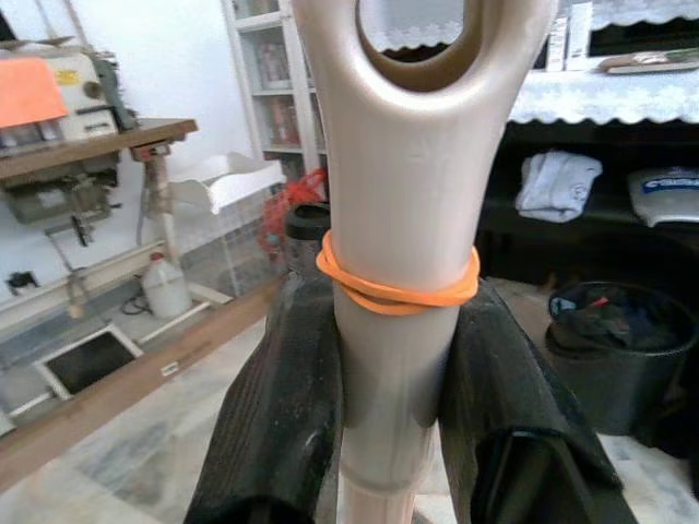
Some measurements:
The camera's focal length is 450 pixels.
Give the 3D distance separating the point at column 578, row 218 and the point at column 336, row 269. (in cm)
Answer:
about 111.0 centimeters
Relative to the point at column 391, row 255, how far back does the point at column 632, row 493 sit? (in cm)
Answer:
about 82.9 centimeters
So how far away from us is the point at column 615, row 362 in this picture? (in cm)
Answer:
about 90.8 centimeters
Estimate depth: the point at column 578, row 218. (in cm)
Answer:
about 104.0 centimeters
From where this photo was taken, how far away is the point at column 677, row 374? (in cm)
Answer:
about 93.2 centimeters
